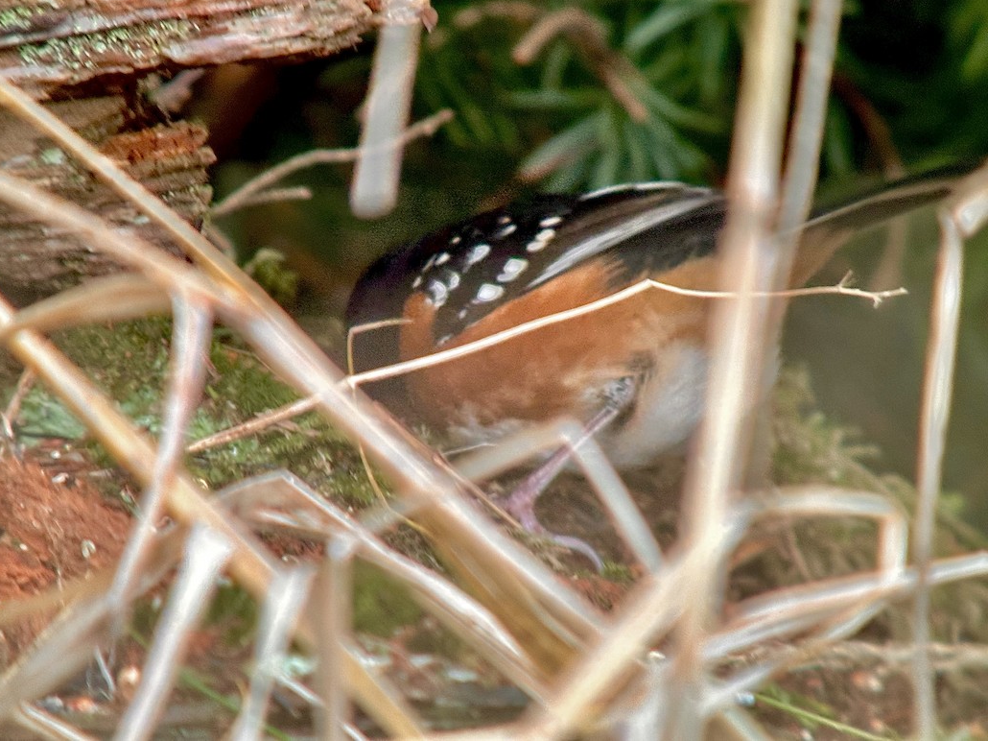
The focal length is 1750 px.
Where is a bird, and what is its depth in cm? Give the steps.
Position in the image: (585, 351)
Opposite edges: (360, 370), (967, 167)
Apparent span = sqrt((967 - 360)^2 + (370 - 167)^2) = 640 px
Physical span ≈ 19.1 cm
Depth = focal length * physical span / apparent span = 1750 * 19.1 / 640 = 52.2 cm
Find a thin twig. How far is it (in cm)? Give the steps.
Position in the image: (516, 331)
Opposite edges: (188, 446), (902, 291)
Apparent span = sqrt((902 - 188)^2 + (446 - 291)^2) = 731 px
Physical span ≈ 15.8 cm
Depth = focal length * physical span / apparent span = 1750 * 15.8 / 731 = 37.8 cm
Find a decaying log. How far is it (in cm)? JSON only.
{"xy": [113, 40], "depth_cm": 41.2}
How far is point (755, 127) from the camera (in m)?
0.29
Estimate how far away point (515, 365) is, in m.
0.51
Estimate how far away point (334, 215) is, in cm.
66.7
